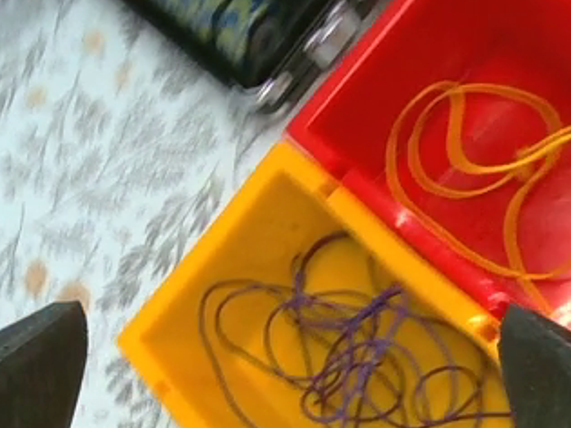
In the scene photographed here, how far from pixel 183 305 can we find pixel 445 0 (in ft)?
0.58

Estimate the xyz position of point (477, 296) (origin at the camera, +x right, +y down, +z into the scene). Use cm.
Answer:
(6.9, 3.0, 25.4)

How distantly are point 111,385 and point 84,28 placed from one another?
250mm

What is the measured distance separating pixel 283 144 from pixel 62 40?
272 mm

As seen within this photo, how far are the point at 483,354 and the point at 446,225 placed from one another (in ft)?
0.21

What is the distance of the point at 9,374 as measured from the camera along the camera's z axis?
111 mm

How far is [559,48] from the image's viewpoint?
0.31 meters

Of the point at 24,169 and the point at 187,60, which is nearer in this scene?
the point at 187,60

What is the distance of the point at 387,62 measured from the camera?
310 mm

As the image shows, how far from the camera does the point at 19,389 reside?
11.4 centimetres

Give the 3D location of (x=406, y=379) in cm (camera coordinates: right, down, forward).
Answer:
(5.7, 7.8, 33.0)

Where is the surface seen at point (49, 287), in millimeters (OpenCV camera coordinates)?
(-151, 47, 456)

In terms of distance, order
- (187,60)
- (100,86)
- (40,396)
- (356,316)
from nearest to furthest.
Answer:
(40,396) < (356,316) < (187,60) < (100,86)

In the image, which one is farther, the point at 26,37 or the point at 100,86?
the point at 26,37

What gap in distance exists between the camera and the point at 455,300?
10.12 inches

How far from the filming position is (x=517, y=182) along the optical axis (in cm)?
33.4

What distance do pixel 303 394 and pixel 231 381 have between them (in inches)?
1.40

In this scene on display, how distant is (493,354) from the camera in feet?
0.81

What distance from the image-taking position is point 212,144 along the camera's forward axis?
0.43 meters

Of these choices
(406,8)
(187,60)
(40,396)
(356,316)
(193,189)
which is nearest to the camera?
(40,396)

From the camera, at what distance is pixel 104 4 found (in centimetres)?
50.1

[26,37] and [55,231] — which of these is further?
[26,37]

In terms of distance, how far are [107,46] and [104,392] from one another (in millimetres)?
231
